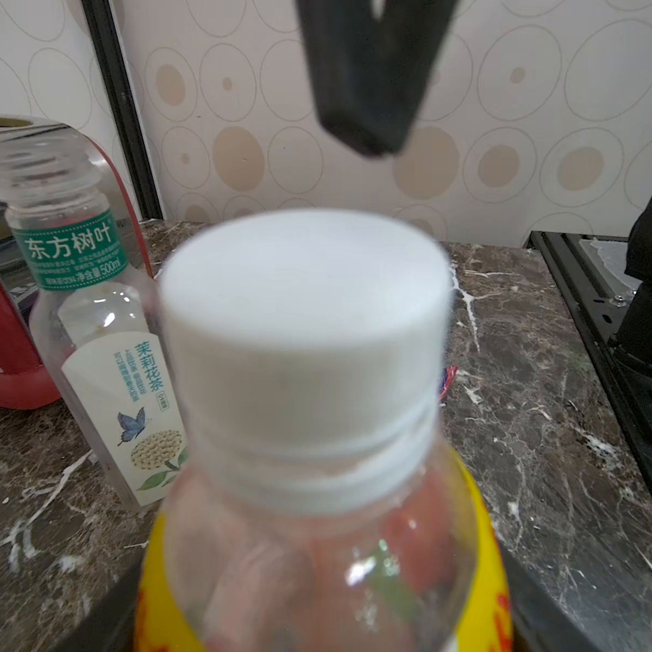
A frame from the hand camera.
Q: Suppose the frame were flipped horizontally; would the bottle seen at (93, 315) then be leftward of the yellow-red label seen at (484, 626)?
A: No
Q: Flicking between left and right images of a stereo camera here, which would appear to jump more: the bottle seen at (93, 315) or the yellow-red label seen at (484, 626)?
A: The yellow-red label
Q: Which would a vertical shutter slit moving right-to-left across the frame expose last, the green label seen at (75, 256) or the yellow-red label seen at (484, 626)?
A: The green label
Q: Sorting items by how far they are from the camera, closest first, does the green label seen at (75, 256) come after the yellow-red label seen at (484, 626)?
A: Yes
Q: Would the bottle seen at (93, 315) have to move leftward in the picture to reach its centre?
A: No
